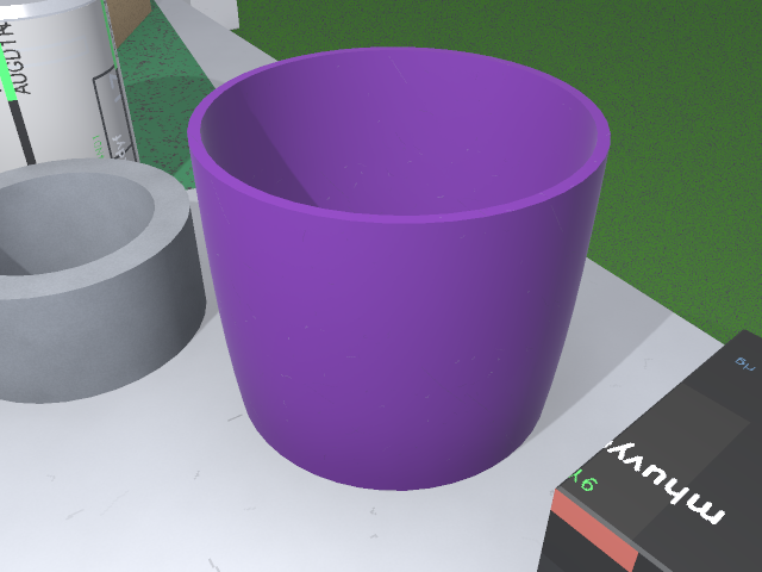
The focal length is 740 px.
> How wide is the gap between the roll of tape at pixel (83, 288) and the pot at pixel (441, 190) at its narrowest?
Approx. 0.02 meters
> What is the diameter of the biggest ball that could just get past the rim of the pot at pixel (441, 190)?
Approx. 0.12 meters
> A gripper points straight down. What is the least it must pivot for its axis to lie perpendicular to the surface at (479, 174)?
Approx. 88°
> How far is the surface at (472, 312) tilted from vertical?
Approx. 1°
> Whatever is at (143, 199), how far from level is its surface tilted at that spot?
Approx. 90°
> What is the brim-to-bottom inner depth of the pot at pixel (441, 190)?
Approx. 0.10 meters
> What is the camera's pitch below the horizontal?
Approx. 36°
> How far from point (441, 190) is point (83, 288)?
Approx. 0.14 meters
